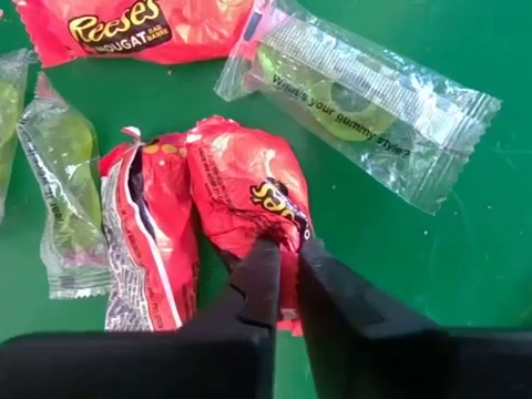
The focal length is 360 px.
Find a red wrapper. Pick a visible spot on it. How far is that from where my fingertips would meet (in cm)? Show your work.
Where the fingertips would meet: at (294, 258), depth ≈ 10.9 cm
Red wrapper: at (239, 190), depth ≈ 10.2 cm
Forward = object depth - fingertip depth = 10.2 - 10.9 = -0.7 cm
Right of the fingertips ≈ -1.6 cm
Down from the fingertips ≈ -2.0 cm
Distance = √(forward² + right² + down²) = √((-0.7)² + (-1.6)² + (-2.0)²) = 2.7 cm
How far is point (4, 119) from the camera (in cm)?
12.8
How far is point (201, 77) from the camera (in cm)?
11.8
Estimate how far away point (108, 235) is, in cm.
11.7
